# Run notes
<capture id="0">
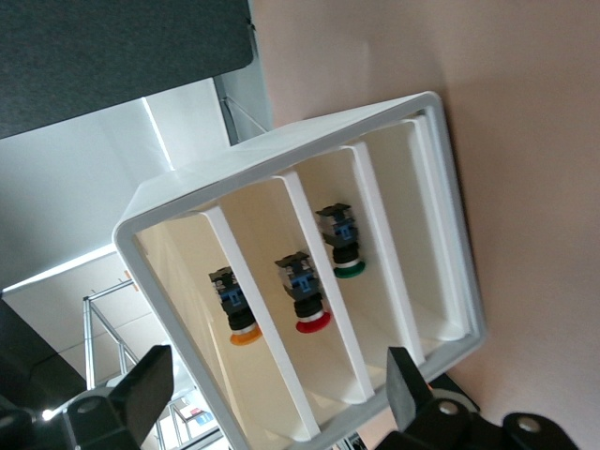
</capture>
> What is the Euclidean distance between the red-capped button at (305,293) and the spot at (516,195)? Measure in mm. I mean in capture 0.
207 millimetres.
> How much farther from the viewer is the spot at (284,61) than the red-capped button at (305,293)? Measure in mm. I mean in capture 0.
234 millimetres.
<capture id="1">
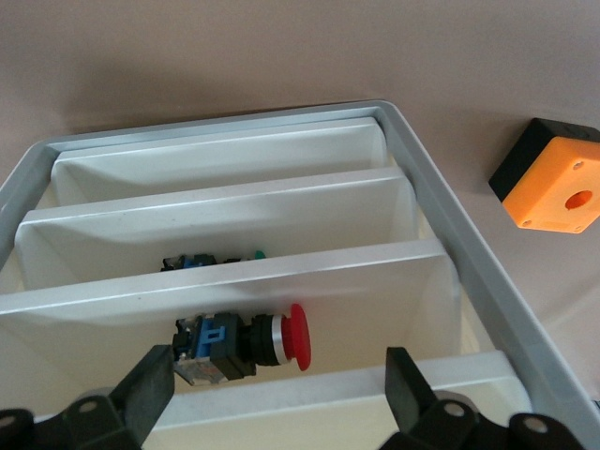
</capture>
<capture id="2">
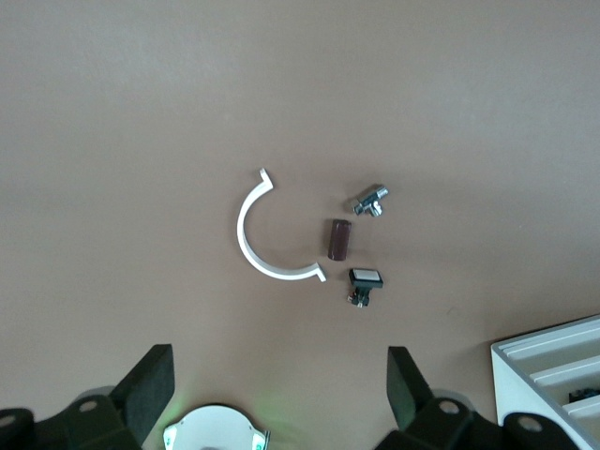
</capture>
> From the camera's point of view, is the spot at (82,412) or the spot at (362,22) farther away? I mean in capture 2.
The spot at (362,22).
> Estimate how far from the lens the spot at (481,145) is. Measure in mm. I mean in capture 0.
313 millimetres.
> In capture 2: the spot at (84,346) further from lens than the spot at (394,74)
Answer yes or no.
Yes.
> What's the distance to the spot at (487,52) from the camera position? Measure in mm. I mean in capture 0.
273 millimetres.
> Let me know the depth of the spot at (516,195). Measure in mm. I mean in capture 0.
300 millimetres.
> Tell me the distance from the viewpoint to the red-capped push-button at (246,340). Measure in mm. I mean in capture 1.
209 millimetres.
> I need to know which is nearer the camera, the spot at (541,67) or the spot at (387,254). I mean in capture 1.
The spot at (387,254).
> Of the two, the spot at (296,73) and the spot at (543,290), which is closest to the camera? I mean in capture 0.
The spot at (543,290).
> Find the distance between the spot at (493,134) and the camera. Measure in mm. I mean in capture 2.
553 millimetres.
